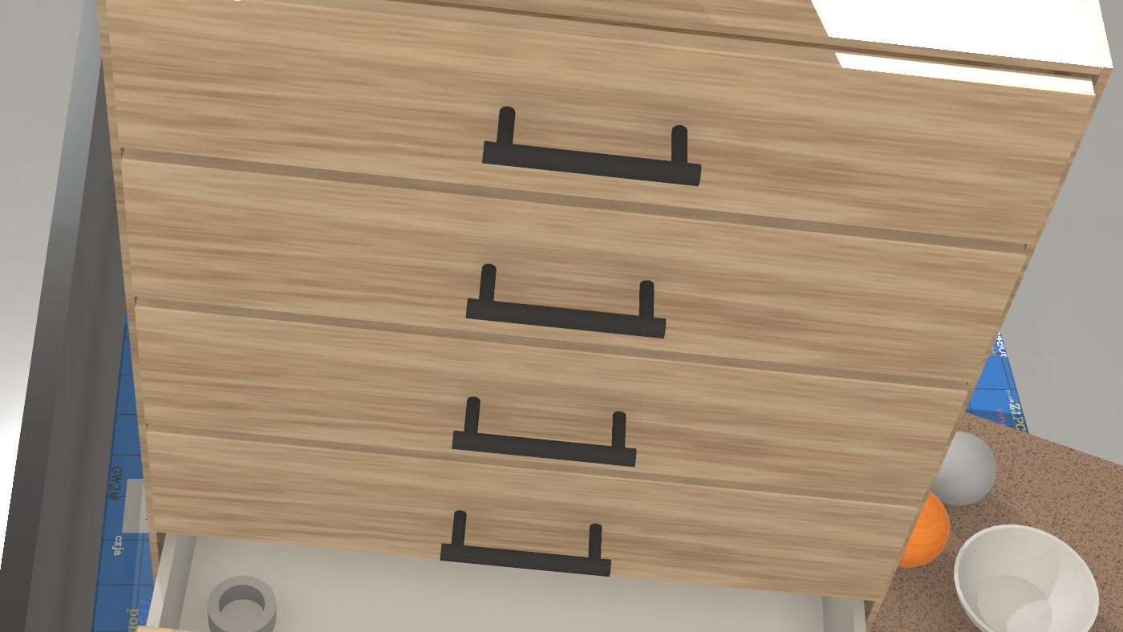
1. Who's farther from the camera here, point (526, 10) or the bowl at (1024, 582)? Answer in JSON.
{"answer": "bowl at (1024, 582)"}
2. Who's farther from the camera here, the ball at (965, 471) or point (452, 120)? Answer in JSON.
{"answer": "ball at (965, 471)"}
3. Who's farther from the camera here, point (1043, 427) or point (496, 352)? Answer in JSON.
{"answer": "point (1043, 427)"}
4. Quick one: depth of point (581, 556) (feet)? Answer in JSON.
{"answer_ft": 4.1}
